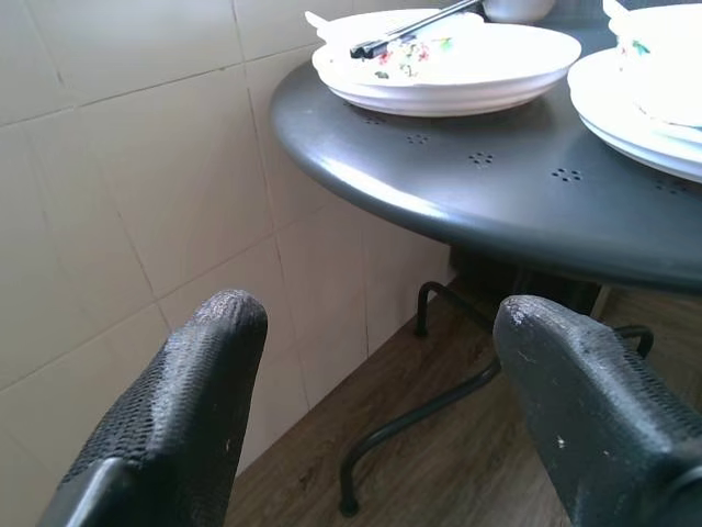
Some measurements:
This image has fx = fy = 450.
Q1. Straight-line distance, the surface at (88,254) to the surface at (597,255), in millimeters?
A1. 459 mm

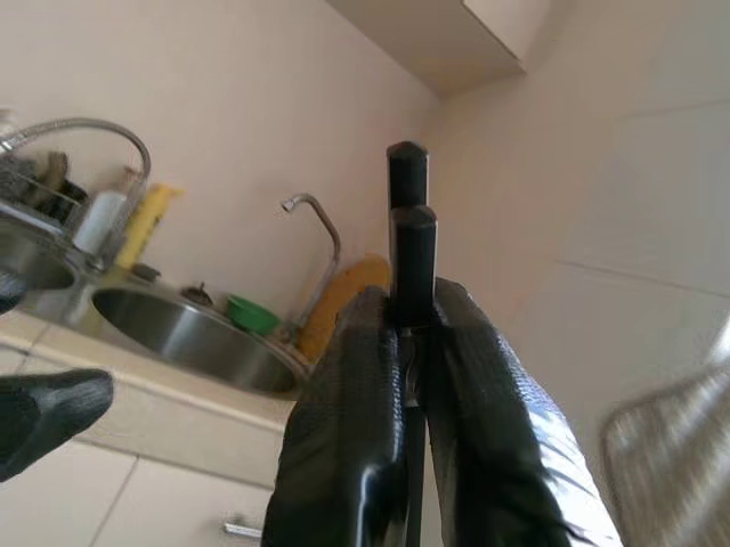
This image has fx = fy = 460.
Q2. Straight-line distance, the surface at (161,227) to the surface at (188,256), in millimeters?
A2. 81 mm

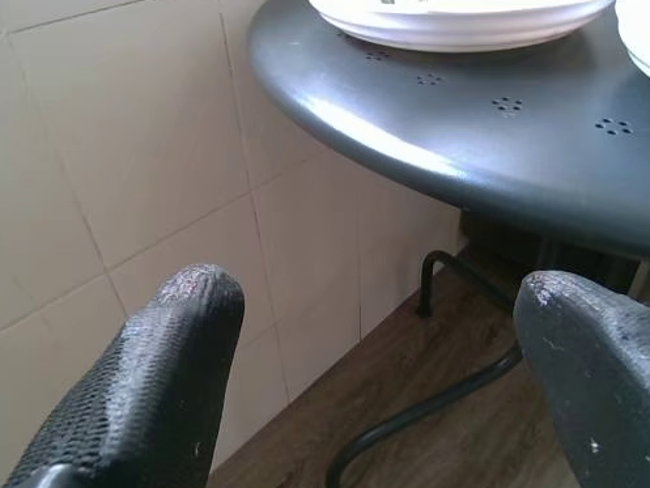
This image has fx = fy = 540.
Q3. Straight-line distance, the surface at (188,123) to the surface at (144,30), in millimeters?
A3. 100 mm

